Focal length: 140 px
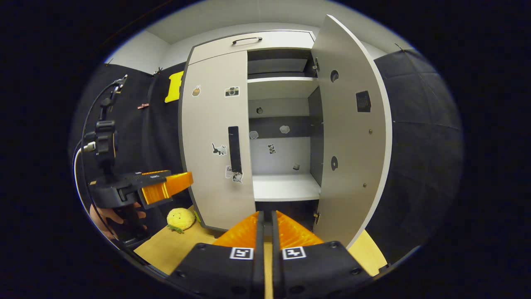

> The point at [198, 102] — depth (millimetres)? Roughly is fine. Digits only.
389
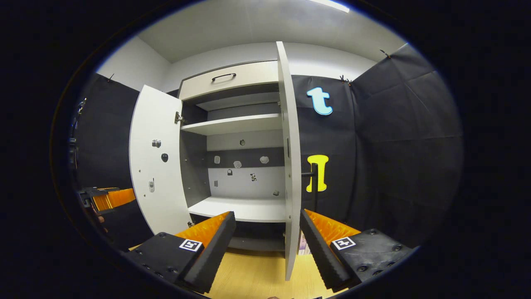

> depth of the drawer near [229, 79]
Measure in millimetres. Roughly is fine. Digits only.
506
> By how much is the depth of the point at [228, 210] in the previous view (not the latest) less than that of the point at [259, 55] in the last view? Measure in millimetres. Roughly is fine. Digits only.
494
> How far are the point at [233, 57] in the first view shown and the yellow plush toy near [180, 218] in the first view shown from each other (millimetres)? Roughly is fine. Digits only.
901
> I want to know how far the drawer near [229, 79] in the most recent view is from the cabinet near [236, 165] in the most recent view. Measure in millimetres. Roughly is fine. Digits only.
546
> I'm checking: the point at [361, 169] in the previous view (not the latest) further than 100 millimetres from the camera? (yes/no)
Yes.
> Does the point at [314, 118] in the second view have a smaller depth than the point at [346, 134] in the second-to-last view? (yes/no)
No.
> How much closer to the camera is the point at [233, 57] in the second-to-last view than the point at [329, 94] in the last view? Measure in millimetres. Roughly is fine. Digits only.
484
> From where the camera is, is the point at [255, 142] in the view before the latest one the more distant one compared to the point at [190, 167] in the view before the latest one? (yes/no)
Yes.
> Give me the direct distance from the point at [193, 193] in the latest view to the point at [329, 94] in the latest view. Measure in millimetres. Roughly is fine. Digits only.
1188
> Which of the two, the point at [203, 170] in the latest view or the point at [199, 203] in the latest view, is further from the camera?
point at [203, 170] in the latest view
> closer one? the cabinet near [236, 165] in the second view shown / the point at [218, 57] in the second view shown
cabinet near [236, 165] in the second view shown
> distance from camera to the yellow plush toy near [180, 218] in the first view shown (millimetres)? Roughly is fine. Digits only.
530
